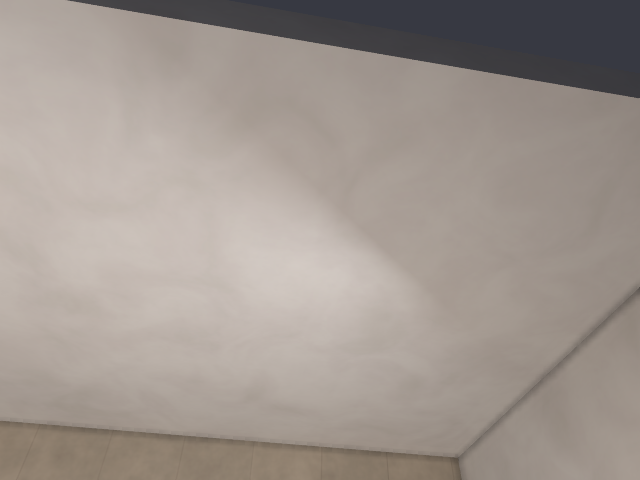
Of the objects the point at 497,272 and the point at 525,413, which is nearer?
the point at 497,272

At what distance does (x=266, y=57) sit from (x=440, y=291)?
1.036 metres

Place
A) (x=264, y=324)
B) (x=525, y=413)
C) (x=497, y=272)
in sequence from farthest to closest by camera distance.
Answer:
(x=525, y=413) > (x=264, y=324) > (x=497, y=272)

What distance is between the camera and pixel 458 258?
1.592 m

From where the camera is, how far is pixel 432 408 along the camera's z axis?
7.977ft

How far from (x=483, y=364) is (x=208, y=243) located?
52.16 inches

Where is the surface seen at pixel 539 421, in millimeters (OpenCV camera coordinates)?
(996, 824, 2162)

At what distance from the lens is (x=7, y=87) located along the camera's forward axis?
1.166 meters

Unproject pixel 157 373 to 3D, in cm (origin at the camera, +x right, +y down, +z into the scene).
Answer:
(-75.6, 62.1, 221.5)

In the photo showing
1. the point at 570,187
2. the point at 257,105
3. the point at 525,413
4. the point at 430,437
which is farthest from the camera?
the point at 430,437

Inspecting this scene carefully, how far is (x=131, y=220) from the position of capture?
149.1cm

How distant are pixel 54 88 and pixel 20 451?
2.268m

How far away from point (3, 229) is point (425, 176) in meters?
1.336

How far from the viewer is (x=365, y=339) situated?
196.8cm

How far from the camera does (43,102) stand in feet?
3.918

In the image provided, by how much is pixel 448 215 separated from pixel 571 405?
1.117 metres

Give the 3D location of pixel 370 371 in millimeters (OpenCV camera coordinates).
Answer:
(229, 597, 2163)

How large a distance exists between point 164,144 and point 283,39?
0.442m

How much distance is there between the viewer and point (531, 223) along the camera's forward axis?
146.8cm

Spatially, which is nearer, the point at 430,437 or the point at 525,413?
the point at 525,413

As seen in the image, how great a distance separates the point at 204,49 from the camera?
3.567 ft

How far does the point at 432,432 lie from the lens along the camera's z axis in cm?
265.4

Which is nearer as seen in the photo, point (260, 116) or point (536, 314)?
point (260, 116)
